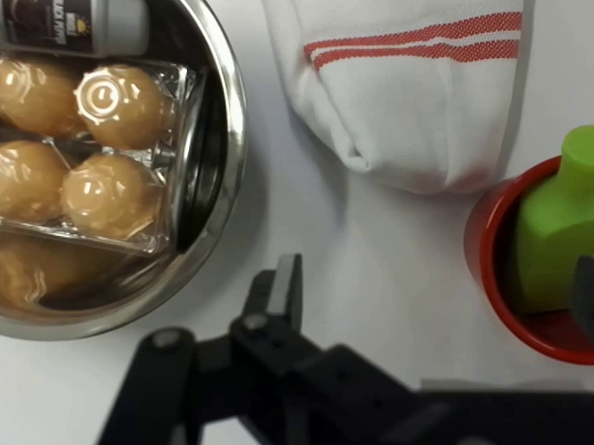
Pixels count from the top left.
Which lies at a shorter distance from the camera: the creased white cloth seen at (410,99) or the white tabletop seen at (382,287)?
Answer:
The creased white cloth
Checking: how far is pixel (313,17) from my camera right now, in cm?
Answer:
27.6 cm
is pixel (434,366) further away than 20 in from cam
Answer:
No
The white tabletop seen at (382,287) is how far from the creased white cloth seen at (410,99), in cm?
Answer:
11.5 cm
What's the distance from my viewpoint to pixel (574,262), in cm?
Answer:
21.6 cm
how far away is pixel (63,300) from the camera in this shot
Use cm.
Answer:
26.9 cm
